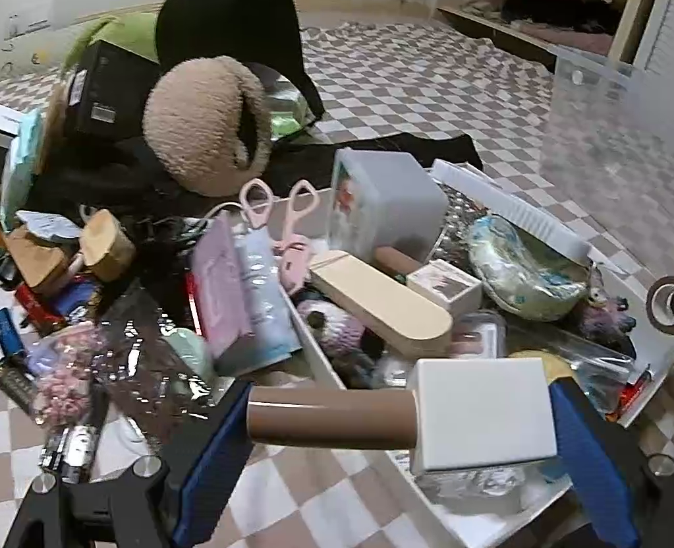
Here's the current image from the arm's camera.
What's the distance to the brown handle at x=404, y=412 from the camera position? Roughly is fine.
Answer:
About 99 millimetres
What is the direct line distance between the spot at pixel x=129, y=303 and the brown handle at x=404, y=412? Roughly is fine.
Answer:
About 242 millimetres
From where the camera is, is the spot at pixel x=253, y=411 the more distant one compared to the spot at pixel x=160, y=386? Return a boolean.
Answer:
False
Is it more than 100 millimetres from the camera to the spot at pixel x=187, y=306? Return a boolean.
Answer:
True
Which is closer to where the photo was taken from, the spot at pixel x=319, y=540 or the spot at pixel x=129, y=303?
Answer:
The spot at pixel x=319, y=540
